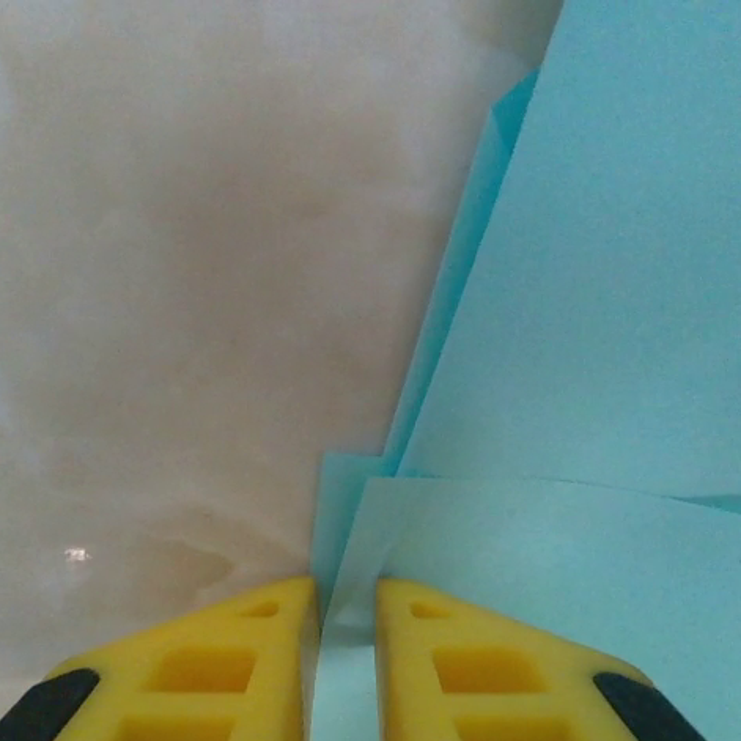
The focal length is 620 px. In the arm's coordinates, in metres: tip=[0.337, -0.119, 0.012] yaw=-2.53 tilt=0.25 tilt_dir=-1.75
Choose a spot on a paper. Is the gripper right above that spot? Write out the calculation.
Paper: at (730, 606)
Where the gripper would land: (345, 607)
Offset right in the image ≈ 0.063 m
Offset up in the image ≈ -0.004 m
Image right, in the arm's axes = (cos(yaw), sin(yaw)) = (cos(-2.53), sin(-2.53)) = (-0.819, -0.574)
Image up, in the arm's axes = (-sin(yaw), cos(yaw)) = (0.574, -0.819)
Move = offset right · image right + offset up · image up = 0.063 · (-0.819, -0.574) + (-0.004) · (0.574, -0.819) = (-0.054, -0.033) m
New position = tip + move = (0.337, -0.119) + (-0.054, -0.033) = (0.283, -0.152) m
Distance to move = √((-0.054)² + (-0.033)²) = 0.063 m
Lined up (within 0.02 m)? 0.063 ≥ 0.02, so no
